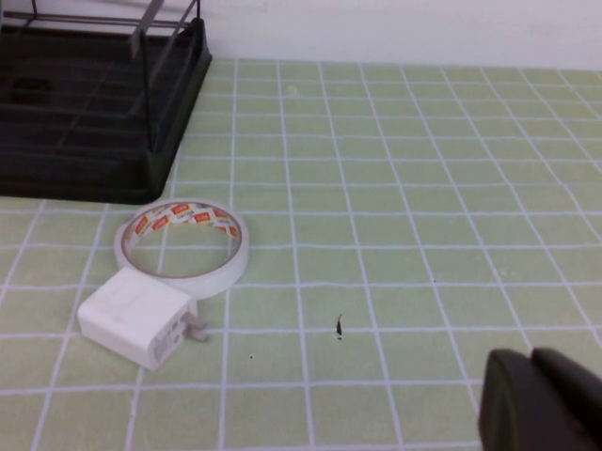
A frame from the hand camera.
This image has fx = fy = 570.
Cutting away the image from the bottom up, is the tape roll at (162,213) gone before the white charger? no
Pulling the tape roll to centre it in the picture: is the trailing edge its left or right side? left
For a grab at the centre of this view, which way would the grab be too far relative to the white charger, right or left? right
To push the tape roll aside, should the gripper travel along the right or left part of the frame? left
